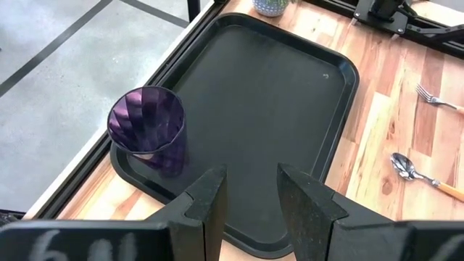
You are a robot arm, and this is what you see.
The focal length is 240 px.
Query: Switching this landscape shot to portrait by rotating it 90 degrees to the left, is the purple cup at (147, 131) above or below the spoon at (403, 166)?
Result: Below
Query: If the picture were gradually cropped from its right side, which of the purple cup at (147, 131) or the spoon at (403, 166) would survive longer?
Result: The purple cup
